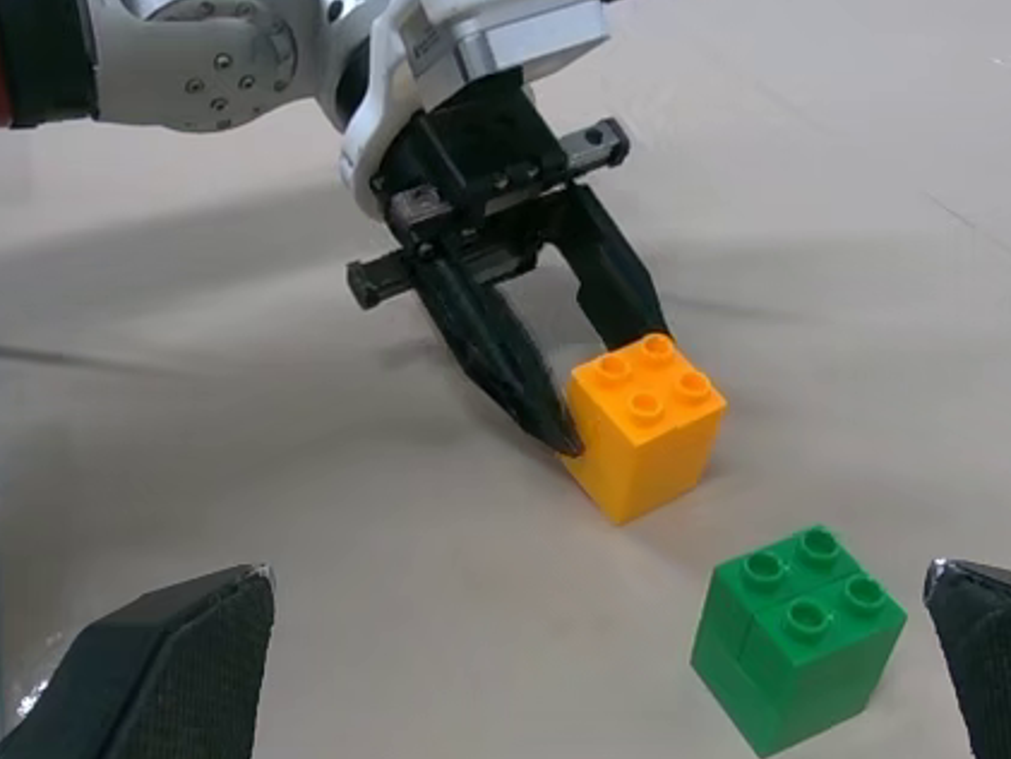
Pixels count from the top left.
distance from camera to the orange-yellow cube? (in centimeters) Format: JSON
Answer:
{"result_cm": 24}
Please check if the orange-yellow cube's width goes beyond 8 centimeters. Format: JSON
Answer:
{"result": false}
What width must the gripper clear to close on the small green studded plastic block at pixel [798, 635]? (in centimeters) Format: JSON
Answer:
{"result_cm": 4}
